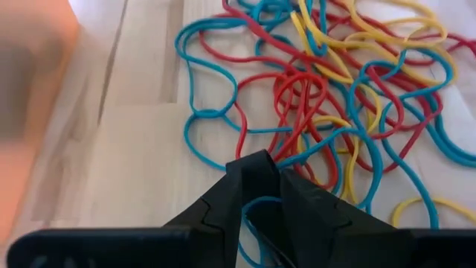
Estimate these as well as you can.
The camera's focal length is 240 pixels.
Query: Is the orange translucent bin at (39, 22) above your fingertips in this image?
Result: Yes.
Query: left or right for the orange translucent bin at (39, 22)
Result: Aligning the TCP with the orange translucent bin at (39, 22) requires a shift to the left.
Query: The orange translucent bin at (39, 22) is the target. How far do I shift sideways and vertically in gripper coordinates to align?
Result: The sideways and vertical offset from the gripper's axis to the orange translucent bin at (39, 22) is 0.123 m left and 0.069 m up.
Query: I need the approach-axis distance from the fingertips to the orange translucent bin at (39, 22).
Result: The remaining forward travel before the fingers are even with the orange translucent bin at (39, 22) is 0.050 m.
